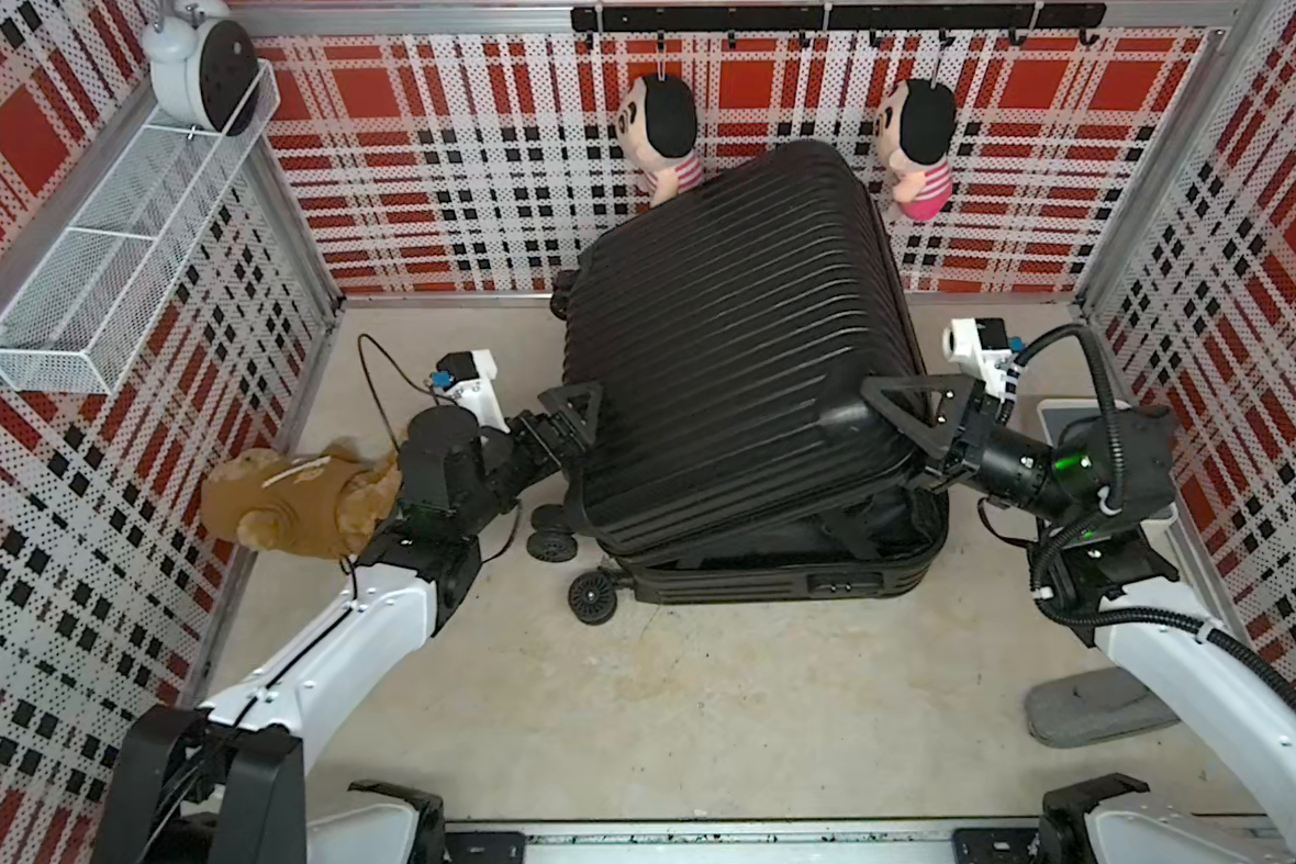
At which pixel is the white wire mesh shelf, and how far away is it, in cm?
(89, 311), 70.4 cm
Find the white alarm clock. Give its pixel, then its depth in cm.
(205, 69), 80.8 cm
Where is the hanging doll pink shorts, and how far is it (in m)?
(915, 121), 0.973 m
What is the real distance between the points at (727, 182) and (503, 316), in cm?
47.4
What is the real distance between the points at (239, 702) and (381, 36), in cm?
77.6
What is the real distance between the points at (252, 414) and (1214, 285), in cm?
125.3
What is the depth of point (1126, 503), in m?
0.55
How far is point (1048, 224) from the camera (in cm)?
118.8
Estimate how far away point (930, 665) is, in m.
0.88
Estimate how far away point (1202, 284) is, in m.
1.03
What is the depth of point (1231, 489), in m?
0.98
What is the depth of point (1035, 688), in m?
0.86
